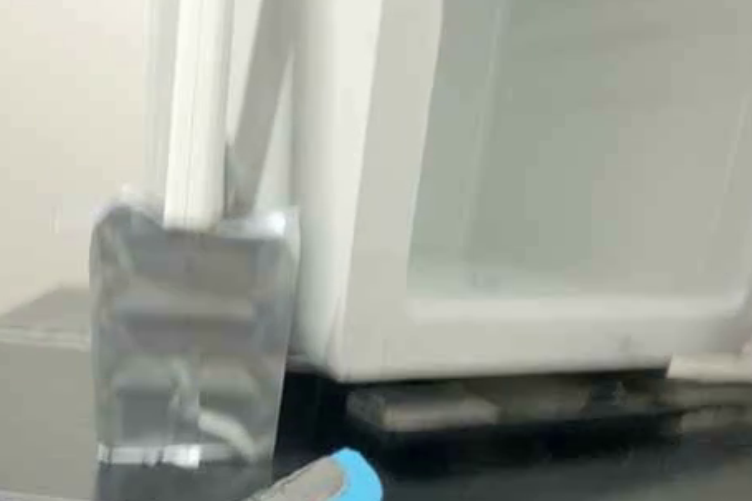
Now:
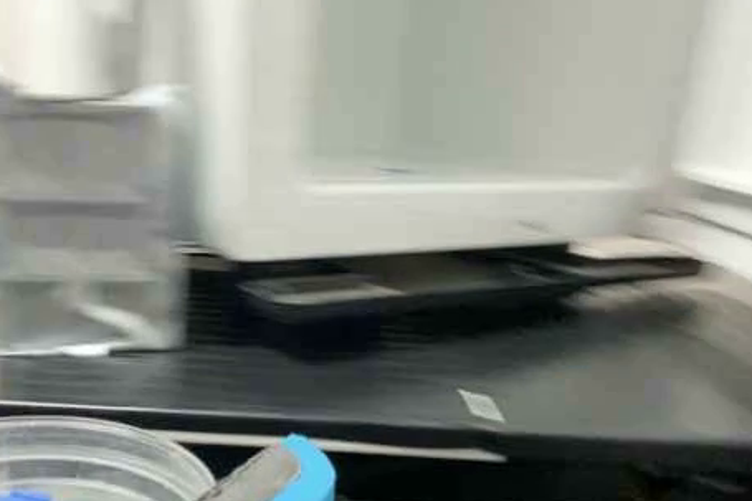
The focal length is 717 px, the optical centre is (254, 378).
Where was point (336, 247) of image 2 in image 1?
[436, 365]
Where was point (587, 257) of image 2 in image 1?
[688, 381]
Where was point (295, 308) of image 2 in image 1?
[398, 429]
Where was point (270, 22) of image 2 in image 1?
[387, 157]
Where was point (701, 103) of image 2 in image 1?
out of view
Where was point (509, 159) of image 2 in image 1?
[599, 274]
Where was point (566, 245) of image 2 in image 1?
[665, 369]
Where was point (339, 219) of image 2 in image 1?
[441, 339]
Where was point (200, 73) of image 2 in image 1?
[314, 198]
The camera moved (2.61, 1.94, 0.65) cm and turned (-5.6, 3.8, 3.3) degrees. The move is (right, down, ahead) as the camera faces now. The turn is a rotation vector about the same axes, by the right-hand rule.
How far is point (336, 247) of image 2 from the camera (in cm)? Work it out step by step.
In image 1: (436, 365)
Lens distortion: small
With the camera's turn undone = (436, 365) rotated by (5.6, -3.8, -3.3) degrees = (384, 286)
Shift in x = 384 - 336 = 48 px
Pixels from centre = 384 - 254 = 130 px
Depth = (focal length * move right - pixels from centre * move ahead) / shift = (717 * 2.61 - 130 * 0.65) / 48 = (1871.37 - 84.5) / 48 = 1786.87 / 48 = 37.2 cm
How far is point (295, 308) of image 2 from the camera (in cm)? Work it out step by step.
In image 1: (398, 429)
Lens distortion: small
With the camera's turn undone = (398, 429) rotated by (5.6, -3.8, -3.3) degrees = (350, 352)
Shift in x = 350 - 295 = 55 px
Pixels from centre = 350 - 254 = 96 px
Depth = (focal length * move right - pixels from centre * move ahead) / shift = (717 * 2.61 - 96 * 0.65) / 55 = (1871.37 - 62.4) / 55 = 1808.97 / 55 = 32.9 cm
